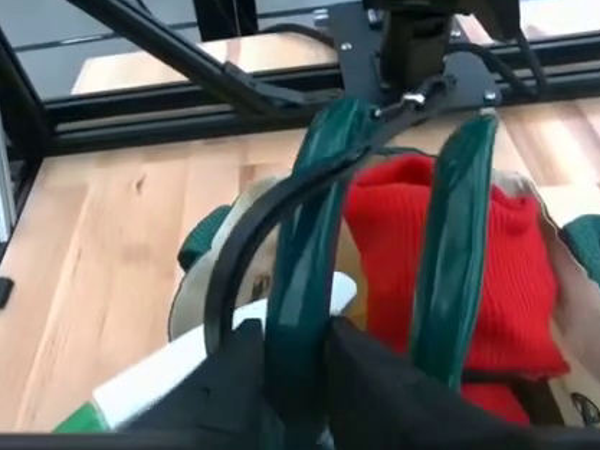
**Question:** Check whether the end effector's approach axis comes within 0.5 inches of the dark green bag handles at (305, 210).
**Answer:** no

